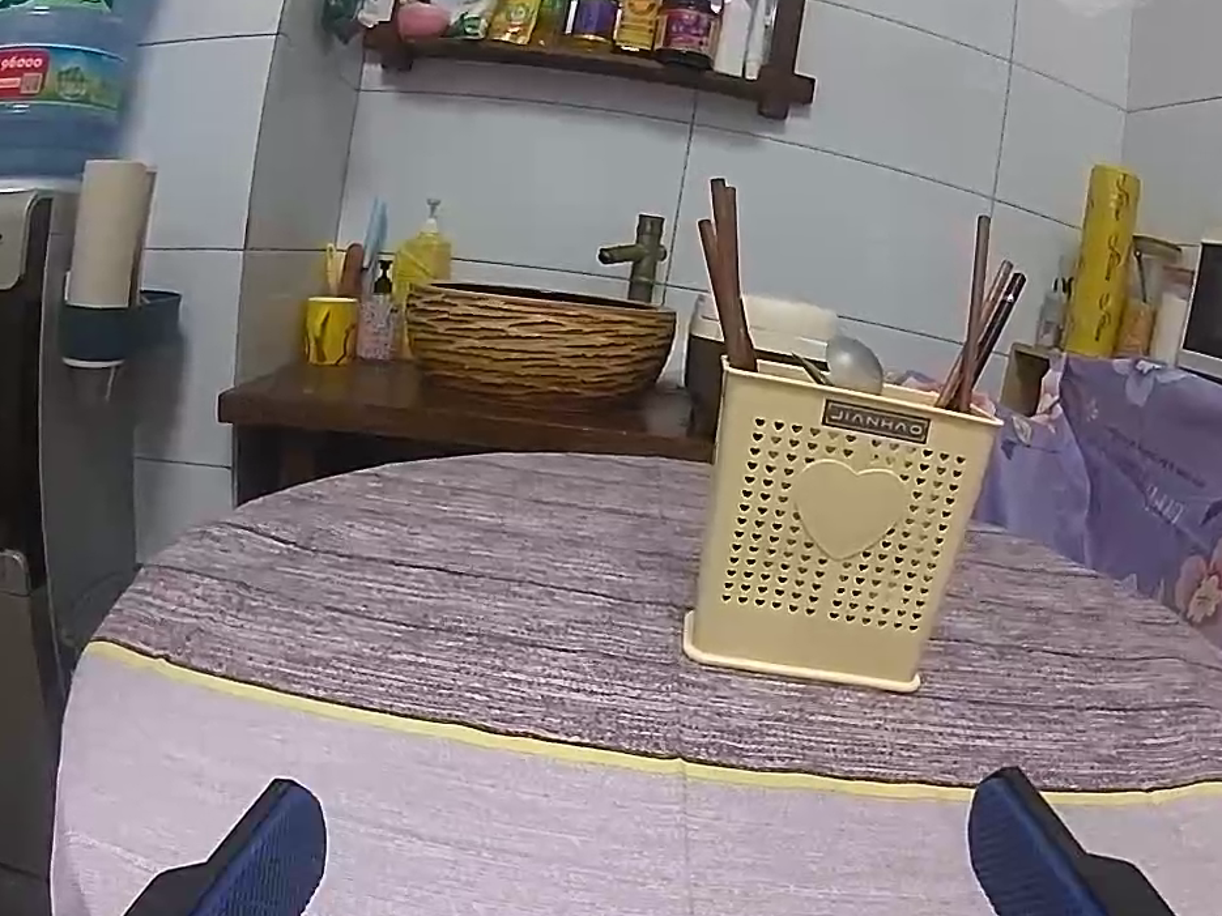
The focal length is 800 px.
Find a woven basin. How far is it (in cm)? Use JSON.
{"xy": [475, 337], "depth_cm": 95.6}
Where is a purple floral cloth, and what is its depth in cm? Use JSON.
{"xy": [1165, 491], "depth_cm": 96.2}
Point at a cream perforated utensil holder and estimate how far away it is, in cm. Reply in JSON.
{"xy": [844, 497], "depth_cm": 38.4}
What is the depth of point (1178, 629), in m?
0.567
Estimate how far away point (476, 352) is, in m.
0.967
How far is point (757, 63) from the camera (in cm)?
118.0
